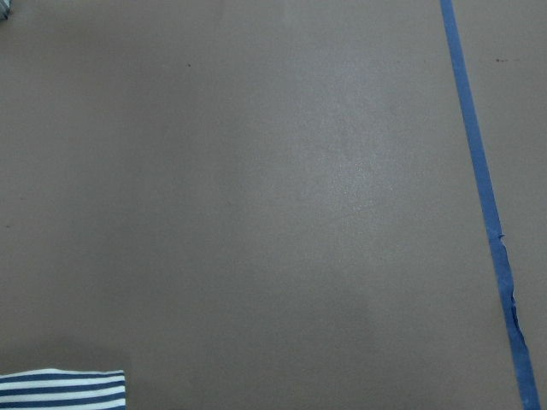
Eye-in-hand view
how much deeper in the frame is the surface at (433, 55) than the surface at (432, 348)
A: 3.3 inches B: 1.3 inches C: 2.1 inches
A
